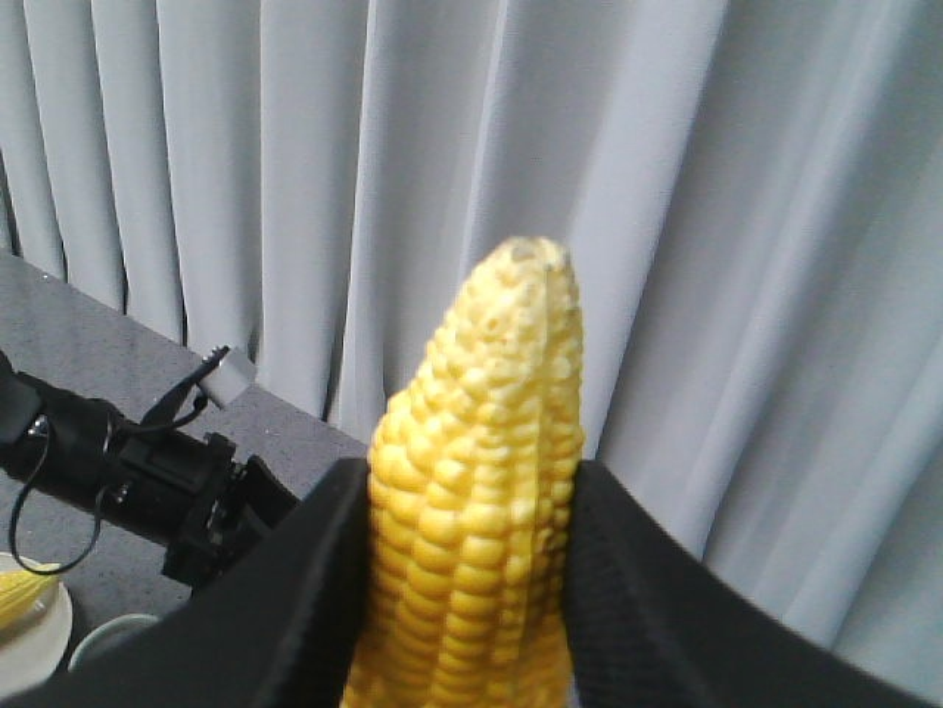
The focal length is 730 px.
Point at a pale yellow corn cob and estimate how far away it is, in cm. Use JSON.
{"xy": [476, 449], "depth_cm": 10.1}
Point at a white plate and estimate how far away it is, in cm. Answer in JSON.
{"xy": [31, 652], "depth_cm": 60.5}
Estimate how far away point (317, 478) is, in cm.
83.7
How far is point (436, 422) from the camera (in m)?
0.103
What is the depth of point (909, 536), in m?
0.585
